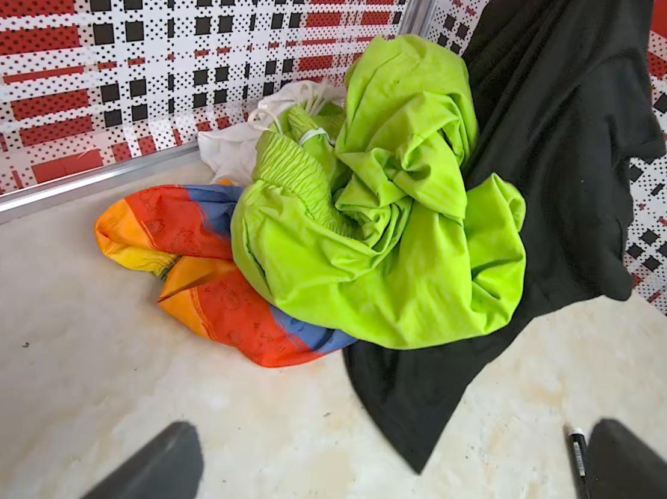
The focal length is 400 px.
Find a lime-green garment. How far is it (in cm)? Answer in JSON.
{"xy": [387, 256], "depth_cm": 34.6}
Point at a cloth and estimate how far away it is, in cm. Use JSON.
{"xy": [162, 231], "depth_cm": 37.3}
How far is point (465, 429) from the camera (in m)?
0.403
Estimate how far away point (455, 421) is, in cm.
40.4
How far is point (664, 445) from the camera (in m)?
0.468
